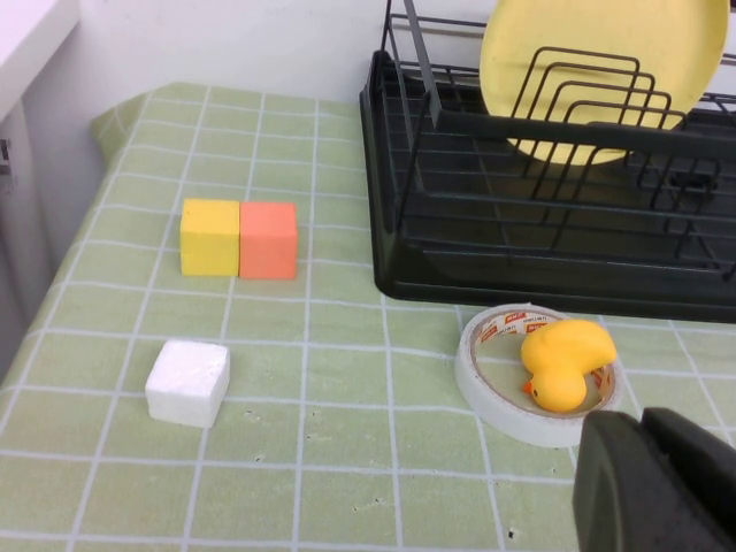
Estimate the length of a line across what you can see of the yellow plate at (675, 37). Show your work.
Actual span ≈ 18.8 cm
Edge pixels: (480, 64), (718, 64)
Span in pixels = 718 - 480 = 238 px
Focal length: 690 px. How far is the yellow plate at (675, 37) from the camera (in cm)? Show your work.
Distance = focal length * actual span / span in pixels = 690 * 18.8 / 238 = 54.5 cm
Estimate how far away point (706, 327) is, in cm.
48.8
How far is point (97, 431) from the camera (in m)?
0.356
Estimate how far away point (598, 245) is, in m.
0.512
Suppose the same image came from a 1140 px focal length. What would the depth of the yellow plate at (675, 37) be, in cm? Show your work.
Distance = focal length * actual span / span in pixels = 1140 * 18.8 / 238 = 90.1 cm
